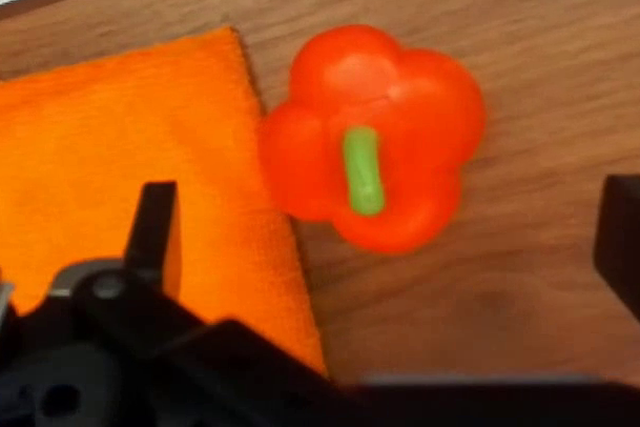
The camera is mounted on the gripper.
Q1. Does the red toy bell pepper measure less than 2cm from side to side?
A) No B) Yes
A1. A

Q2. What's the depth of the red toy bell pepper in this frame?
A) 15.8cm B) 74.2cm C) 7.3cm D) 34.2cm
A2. A

